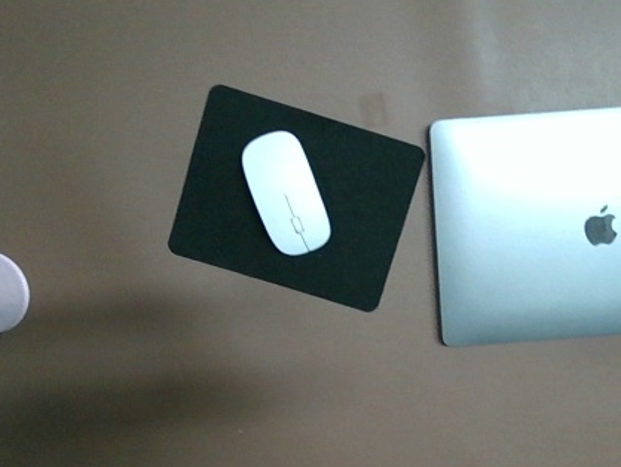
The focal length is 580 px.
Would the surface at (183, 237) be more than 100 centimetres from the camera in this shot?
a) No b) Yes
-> a
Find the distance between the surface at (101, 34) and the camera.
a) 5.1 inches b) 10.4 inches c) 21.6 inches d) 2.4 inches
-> c
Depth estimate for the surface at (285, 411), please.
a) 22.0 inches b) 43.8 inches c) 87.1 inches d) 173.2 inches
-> a
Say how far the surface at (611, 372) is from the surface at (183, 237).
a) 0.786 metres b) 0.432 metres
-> b
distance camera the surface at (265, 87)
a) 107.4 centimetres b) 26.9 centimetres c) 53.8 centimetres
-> c
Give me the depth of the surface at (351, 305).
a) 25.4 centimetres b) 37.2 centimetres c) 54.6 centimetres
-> c
